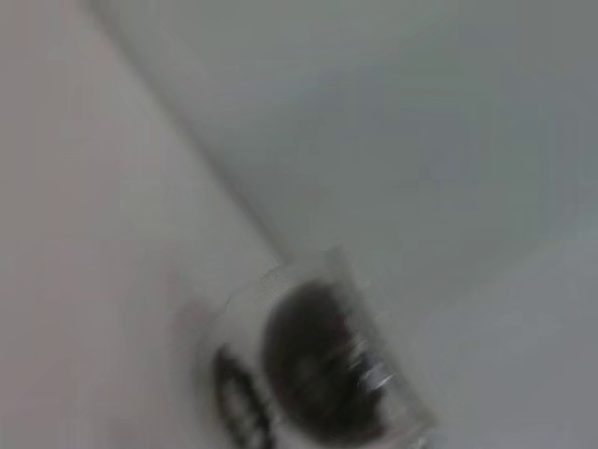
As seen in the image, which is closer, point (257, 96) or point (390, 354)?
point (257, 96)

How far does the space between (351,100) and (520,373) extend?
40.1 centimetres

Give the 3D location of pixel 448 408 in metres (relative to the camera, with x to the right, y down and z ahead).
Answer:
(0.184, 0.214, 0.676)

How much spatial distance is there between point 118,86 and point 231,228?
135 millimetres

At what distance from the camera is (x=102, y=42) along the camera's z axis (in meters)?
0.41

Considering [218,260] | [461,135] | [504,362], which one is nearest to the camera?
[218,260]

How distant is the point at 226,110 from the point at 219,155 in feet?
0.13

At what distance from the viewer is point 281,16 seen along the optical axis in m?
0.42

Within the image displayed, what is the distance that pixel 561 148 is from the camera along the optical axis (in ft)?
1.71

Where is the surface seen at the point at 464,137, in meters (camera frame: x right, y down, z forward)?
(0.150, -0.079, 0.501)

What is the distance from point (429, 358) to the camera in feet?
2.08

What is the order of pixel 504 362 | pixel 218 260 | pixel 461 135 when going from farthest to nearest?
pixel 504 362 → pixel 461 135 → pixel 218 260

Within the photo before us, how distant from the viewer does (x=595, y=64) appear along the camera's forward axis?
18.89 inches

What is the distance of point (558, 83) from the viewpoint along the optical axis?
485 millimetres

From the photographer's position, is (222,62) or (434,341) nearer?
(222,62)

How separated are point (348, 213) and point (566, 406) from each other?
40.7 cm

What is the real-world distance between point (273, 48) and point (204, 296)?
216 millimetres

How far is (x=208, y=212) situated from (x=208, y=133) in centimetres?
8.5

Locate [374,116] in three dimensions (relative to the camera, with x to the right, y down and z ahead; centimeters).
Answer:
(6.8, -9.3, 47.9)

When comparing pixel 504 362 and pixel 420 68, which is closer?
pixel 420 68

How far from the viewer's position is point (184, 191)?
39.4cm

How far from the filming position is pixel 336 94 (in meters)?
0.46

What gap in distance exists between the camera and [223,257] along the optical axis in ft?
1.28
